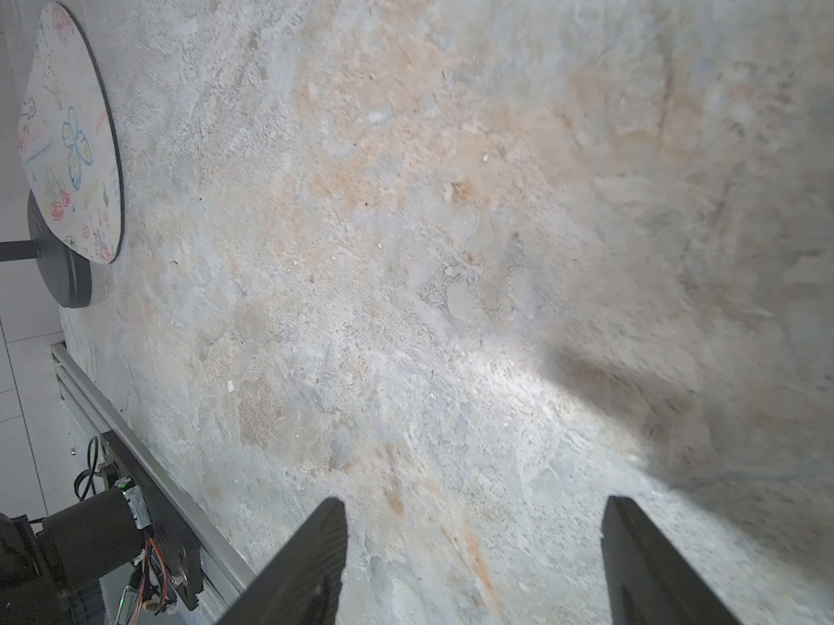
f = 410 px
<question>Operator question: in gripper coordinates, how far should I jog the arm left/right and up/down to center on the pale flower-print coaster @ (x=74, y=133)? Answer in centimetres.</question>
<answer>Left: 32.8 centimetres; up: 3.5 centimetres.</answer>
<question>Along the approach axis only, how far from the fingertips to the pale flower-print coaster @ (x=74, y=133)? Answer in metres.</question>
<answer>0.279 metres.</answer>
